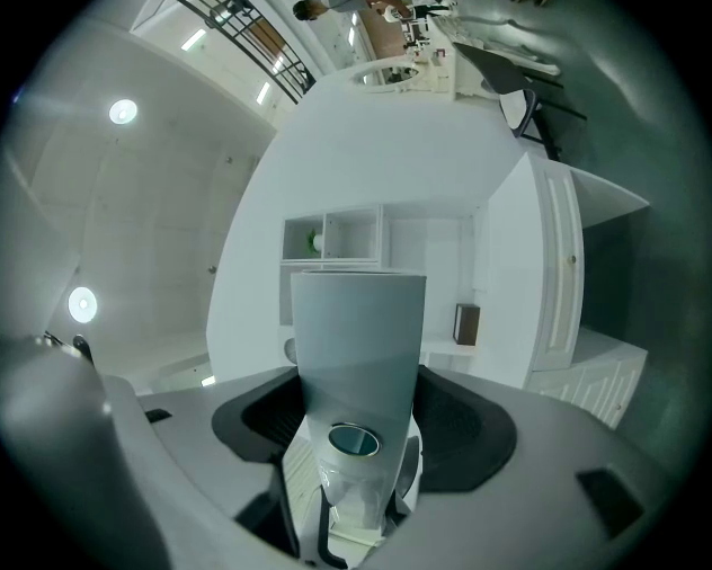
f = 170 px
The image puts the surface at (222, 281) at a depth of one hundred seventy-one centimetres.
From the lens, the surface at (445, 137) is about eighty-five centimetres away.
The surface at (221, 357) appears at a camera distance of one hundred eighty-one centimetres.
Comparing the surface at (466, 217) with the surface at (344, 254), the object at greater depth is the surface at (344, 254).
